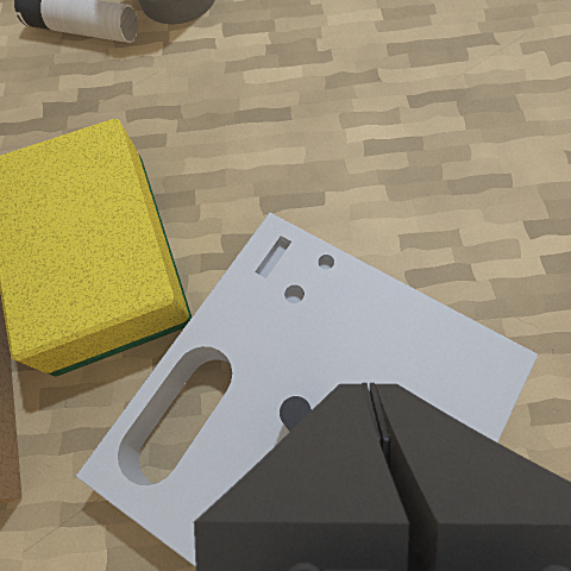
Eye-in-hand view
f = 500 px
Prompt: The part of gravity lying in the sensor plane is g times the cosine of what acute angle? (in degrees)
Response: 67 degrees

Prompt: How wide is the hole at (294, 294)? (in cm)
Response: 1 centimetre

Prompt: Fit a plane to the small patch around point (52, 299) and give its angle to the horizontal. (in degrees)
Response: 0 degrees

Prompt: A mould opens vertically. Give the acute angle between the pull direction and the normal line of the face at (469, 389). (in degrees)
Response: 0 degrees

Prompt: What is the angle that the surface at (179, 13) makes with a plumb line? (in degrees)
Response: 0 degrees

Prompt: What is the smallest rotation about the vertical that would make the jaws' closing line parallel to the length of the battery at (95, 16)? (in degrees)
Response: 14 degrees

